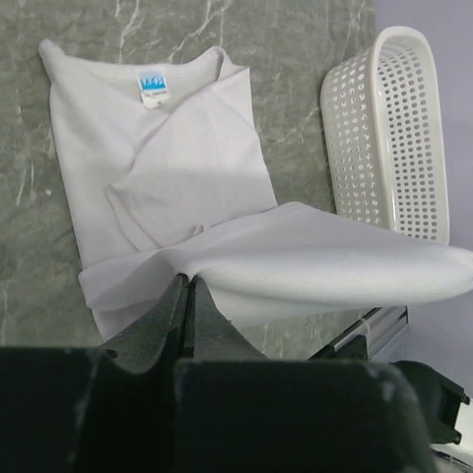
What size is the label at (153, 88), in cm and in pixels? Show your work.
Actual span ≈ 2.9 cm
Opposite edges: (149, 71), (158, 105)
Span in pixels = √((158 − 149)² + (105 − 71)²) = 35 px
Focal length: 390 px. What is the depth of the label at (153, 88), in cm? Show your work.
Distance from the camera = focal length × actual span / span in pixels = 390 × 2.9 / 35 = 32.3 cm
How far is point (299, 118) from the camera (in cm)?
48.1
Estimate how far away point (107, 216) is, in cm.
30.1
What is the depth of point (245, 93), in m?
0.398
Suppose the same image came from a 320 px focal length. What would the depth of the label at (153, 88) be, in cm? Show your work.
Distance from the camera = focal length × actual span / span in pixels = 320 × 2.9 / 35 = 26.5 cm
